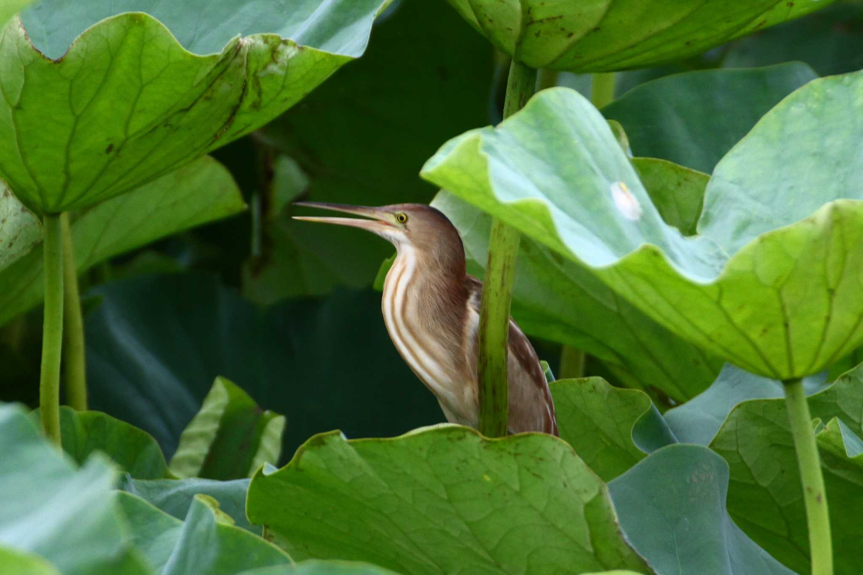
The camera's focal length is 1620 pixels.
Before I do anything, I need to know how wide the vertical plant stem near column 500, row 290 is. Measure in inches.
I'd put it at 0.7 inches.

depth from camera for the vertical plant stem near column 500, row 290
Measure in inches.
37.7 inches, roughly.

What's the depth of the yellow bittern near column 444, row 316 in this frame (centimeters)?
That's 116.2 centimeters.

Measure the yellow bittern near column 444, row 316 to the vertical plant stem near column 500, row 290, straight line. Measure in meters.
It comes to 0.208 meters.

